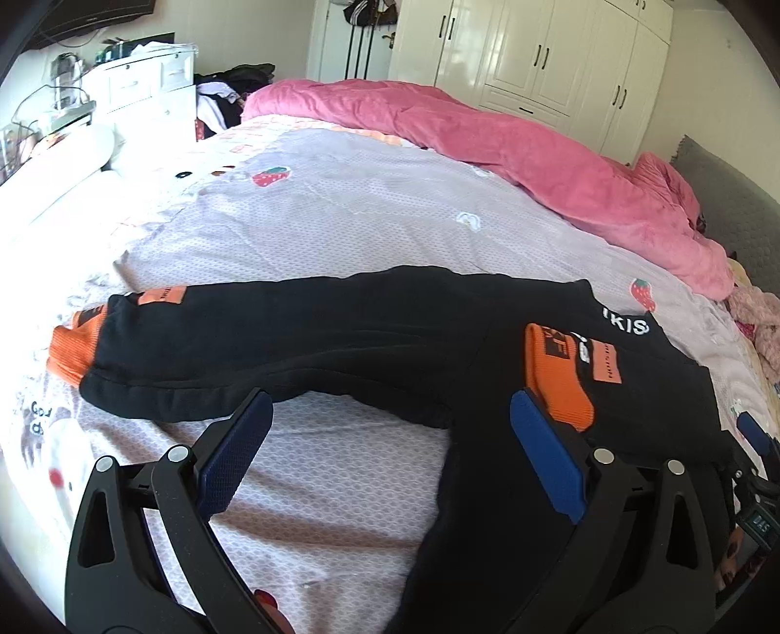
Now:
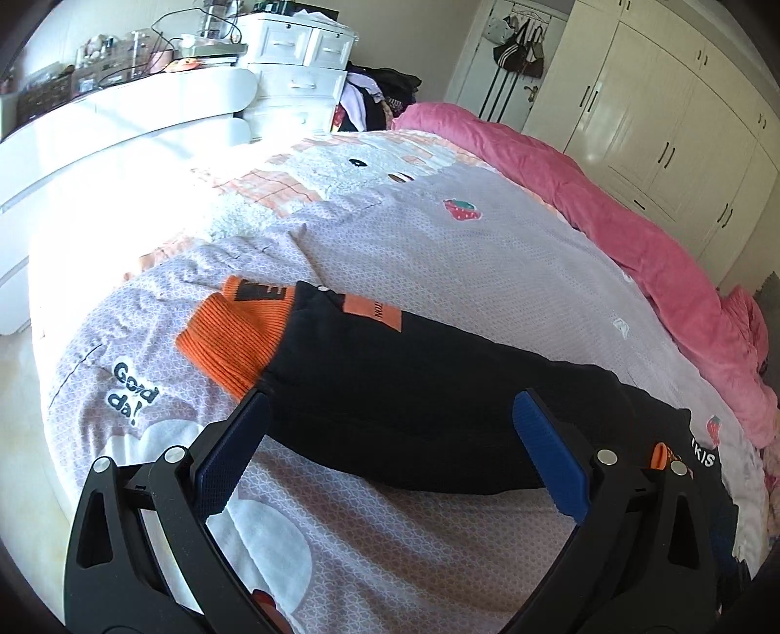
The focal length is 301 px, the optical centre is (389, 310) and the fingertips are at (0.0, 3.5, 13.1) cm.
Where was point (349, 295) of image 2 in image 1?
[148, 291]
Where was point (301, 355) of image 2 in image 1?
[108, 346]
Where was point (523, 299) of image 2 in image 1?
[318, 231]
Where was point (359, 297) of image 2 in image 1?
[156, 289]
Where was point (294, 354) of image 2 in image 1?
[104, 347]
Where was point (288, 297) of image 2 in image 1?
[104, 310]
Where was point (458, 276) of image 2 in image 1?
[247, 237]
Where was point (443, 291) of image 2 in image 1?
[230, 256]
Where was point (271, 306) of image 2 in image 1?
[95, 320]
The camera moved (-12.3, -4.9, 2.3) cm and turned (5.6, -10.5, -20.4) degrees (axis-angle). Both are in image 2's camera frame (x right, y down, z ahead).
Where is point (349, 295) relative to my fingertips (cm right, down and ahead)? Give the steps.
Match in image 1: (148, 291)
Lens distortion: too large to triangulate
Depth by eye ≈ 20.4 cm
Right of the camera = (x - centre x) * depth / focal length = (349 - 389) * 20.4 / 301 = -2.7 cm
Down from the camera = (y - centre y) * depth / focal length = (295 - 310) * 20.4 / 301 = -1.0 cm
Offset = (right, down, depth) - fingertips = (-2.7, -1.0, 20.4) - (0.0, 3.5, 13.1) = (-2.7, -4.5, 7.3) cm
Would closing now pinch that exact spot? no
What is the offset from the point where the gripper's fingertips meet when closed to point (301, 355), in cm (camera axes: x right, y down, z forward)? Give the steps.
Match in image 1: (108, 346)
Lens distortion: too large to triangulate
Depth by eye ≈ 15.2 cm
Right of the camera ≈ -4.7 cm
Down from the camera ≈ 2.3 cm
Offset = (right, down, depth) - fingertips = (-4.7, 2.3, 15.2) - (0.0, 3.5, 13.1) = (-4.7, -1.2, 2.1) cm
Would closing now pinch that exact spot? no
